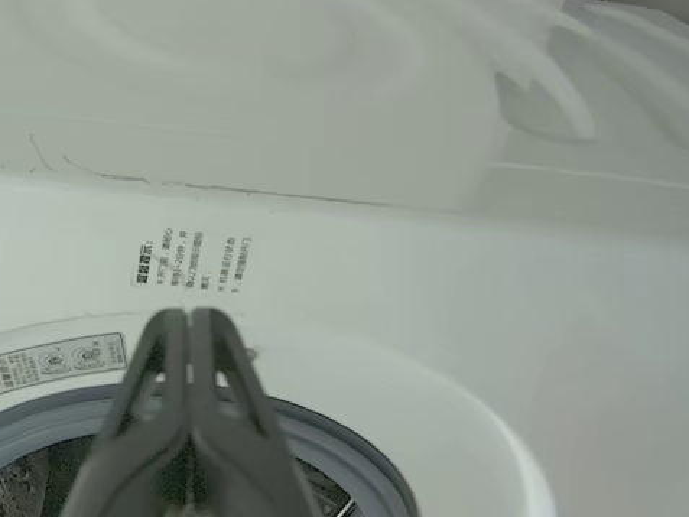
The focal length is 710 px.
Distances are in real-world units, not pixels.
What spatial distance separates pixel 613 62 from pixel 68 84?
443mm

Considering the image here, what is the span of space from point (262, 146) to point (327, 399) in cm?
14.7

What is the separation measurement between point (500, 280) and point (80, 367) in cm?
20.9

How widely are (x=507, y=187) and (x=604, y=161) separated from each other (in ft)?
0.290

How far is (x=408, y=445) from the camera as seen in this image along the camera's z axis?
0.432 meters

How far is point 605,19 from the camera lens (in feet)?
2.562

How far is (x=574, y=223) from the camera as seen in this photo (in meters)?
0.342

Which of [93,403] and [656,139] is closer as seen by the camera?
[93,403]

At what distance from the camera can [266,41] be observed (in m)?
0.480

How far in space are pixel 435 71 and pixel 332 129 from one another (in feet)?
0.501

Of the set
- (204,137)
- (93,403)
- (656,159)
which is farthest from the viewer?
(656,159)

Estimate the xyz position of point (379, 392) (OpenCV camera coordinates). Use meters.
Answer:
(0.018, 0.073, 0.402)

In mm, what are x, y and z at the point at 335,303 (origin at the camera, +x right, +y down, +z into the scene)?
(-5, 20, 333)

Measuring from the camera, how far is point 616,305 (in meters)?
0.366

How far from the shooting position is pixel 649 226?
356mm

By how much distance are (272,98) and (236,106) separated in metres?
0.028

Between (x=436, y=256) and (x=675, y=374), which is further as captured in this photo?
(x=675, y=374)

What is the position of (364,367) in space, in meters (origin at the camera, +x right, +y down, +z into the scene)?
(0.010, 0.057, 0.386)

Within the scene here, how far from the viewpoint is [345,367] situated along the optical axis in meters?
0.384

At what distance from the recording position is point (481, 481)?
0.464 m

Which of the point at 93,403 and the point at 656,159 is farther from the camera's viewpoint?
the point at 656,159

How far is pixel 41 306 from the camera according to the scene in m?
0.301

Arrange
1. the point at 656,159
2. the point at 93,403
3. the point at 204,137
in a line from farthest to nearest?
1. the point at 656,159
2. the point at 93,403
3. the point at 204,137
